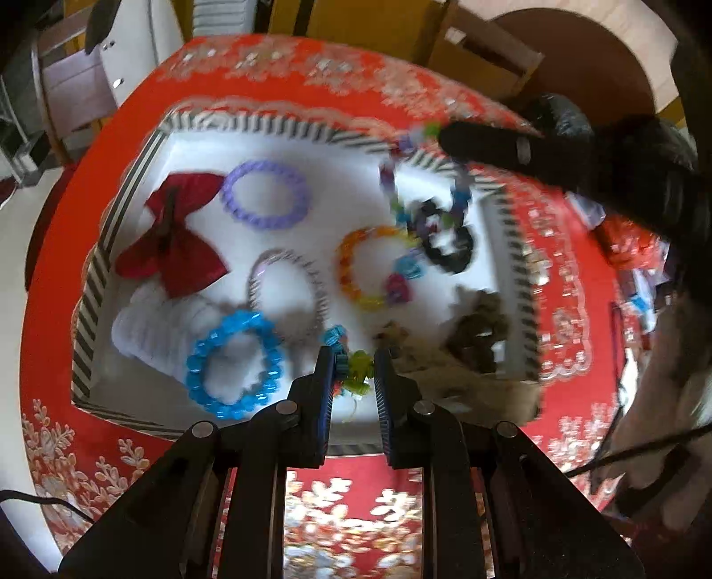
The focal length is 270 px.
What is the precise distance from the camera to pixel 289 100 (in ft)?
0.786

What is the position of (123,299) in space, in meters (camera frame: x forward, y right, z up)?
(0.136, -0.153, -0.005)

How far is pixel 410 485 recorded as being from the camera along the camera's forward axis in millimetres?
158

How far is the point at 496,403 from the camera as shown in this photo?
0.510 ft

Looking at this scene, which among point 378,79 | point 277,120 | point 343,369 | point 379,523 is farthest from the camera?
point 378,79

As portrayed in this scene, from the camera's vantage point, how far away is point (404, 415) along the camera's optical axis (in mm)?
77

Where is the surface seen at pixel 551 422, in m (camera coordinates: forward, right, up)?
(0.214, 0.215, -0.142)

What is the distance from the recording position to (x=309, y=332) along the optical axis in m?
0.171

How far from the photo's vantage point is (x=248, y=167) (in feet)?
0.627

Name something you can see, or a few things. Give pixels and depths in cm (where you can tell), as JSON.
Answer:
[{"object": "red bow", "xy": [171, 236], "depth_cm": 13.6}, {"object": "purple bracelet", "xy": [266, 195]}, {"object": "black scrunchie", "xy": [445, 245], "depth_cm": 22.8}, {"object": "white cloth", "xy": [143, 330], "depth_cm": 10.8}]

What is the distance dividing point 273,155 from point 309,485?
9.72 inches

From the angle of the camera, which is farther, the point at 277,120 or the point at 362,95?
the point at 362,95

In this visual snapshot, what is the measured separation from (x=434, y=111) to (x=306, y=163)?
236 mm

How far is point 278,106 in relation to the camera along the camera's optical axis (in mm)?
232

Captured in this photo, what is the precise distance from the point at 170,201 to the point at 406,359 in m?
0.184

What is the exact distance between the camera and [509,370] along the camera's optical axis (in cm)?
20.3

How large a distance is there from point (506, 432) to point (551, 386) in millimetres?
246

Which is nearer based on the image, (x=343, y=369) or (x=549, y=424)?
(x=343, y=369)
